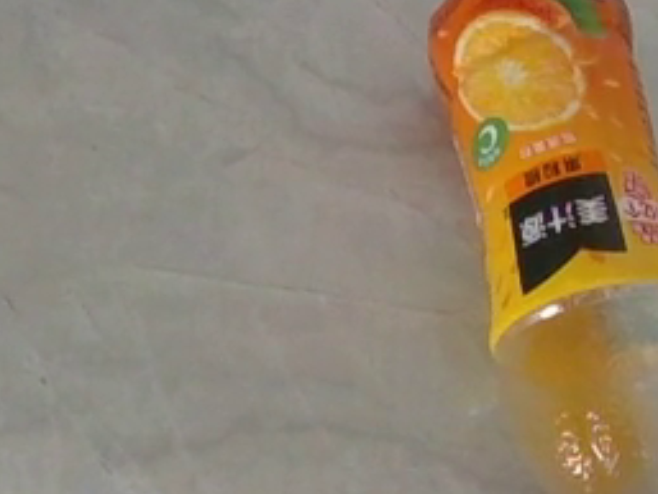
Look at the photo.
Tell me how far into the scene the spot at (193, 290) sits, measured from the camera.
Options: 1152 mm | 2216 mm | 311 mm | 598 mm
311 mm
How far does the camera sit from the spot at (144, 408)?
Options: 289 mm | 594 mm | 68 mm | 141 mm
289 mm
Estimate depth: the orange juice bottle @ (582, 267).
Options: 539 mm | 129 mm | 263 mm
263 mm
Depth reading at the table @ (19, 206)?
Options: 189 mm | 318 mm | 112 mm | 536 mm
318 mm
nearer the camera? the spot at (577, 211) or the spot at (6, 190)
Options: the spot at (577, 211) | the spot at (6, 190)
the spot at (577, 211)
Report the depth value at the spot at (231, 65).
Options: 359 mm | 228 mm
359 mm
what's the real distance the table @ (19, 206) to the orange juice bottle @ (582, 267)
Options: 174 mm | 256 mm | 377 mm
174 mm
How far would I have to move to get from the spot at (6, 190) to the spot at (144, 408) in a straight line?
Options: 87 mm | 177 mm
87 mm
